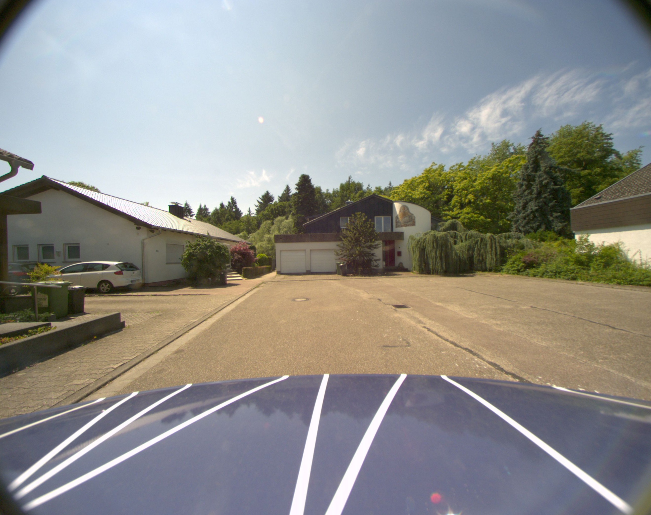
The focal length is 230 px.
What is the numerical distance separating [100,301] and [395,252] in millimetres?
20469

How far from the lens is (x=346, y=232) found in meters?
20.3

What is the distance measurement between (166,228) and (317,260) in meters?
11.4

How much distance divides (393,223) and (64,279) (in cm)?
2253

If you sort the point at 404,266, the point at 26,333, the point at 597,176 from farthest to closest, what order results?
1. the point at 597,176
2. the point at 404,266
3. the point at 26,333

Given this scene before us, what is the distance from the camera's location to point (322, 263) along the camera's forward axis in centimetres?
2083

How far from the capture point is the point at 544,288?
10448 millimetres

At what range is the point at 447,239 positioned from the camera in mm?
15995

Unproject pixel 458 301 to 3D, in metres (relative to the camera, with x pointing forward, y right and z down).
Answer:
(8.47, 4.89, 1.51)

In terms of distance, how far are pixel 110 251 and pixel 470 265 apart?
25005 mm

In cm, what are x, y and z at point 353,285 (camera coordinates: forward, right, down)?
(1365, 156, 150)

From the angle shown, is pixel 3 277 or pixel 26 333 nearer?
pixel 26 333

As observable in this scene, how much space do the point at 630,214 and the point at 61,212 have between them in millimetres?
31176

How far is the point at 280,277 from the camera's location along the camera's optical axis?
19.4m

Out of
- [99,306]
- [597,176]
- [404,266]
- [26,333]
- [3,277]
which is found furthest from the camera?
[597,176]

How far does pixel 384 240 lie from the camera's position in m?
20.5

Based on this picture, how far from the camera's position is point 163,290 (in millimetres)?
13025

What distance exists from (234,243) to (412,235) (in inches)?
748

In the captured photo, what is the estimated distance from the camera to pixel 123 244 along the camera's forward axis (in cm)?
1338

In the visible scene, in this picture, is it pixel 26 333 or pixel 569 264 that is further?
pixel 569 264

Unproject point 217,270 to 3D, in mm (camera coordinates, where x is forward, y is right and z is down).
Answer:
(14059, -6700, 671)

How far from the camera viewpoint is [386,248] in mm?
21516

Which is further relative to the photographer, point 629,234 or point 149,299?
point 629,234
